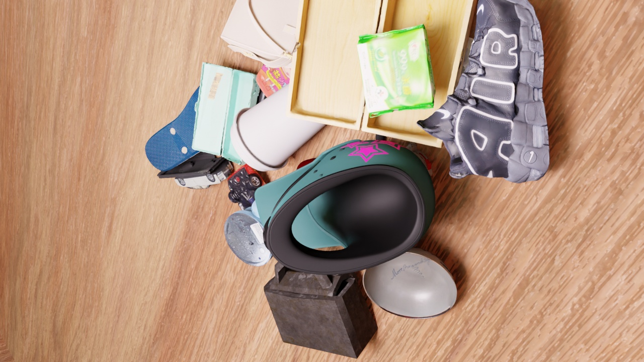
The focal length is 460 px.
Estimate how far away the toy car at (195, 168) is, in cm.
105.4
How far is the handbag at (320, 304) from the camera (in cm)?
87.1
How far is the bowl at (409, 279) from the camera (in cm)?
74.5
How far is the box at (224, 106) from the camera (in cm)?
94.6
